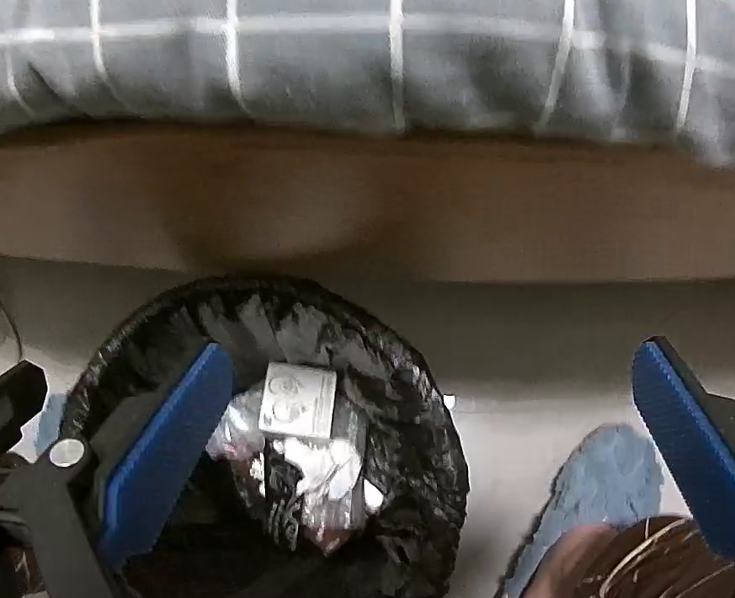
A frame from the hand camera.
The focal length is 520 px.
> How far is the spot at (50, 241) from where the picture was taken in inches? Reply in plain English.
Roughly 13.4 inches from the viewpoint.
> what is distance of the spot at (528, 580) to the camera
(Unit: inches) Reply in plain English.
18.6 inches from the camera.
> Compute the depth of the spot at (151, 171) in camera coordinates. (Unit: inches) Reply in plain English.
It's roughly 9.1 inches from the lens.
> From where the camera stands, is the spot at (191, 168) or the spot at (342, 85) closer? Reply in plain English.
I'd say the spot at (342, 85).
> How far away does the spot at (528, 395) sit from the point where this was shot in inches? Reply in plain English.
22.0 inches.
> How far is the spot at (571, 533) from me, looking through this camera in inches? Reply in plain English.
I'd estimate 18.6 inches.
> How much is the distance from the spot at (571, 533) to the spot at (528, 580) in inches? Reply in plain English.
Around 2.7 inches.
